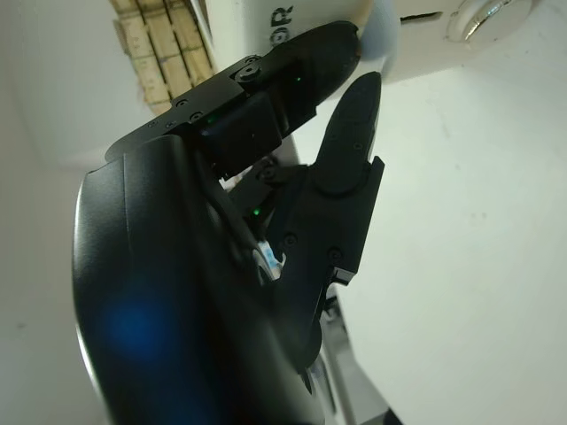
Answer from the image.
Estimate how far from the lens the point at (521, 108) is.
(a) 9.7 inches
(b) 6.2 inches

b

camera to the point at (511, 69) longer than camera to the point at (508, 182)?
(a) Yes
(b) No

b

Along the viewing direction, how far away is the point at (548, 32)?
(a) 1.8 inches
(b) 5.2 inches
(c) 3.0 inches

b

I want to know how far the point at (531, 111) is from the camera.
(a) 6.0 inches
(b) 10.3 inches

a

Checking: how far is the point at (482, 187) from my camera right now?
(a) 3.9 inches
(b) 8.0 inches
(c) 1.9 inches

b

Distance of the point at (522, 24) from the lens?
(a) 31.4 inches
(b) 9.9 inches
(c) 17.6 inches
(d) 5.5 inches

d

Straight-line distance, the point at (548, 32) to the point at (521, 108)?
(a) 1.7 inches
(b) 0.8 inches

a

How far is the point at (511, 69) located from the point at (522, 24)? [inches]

1.0 inches.

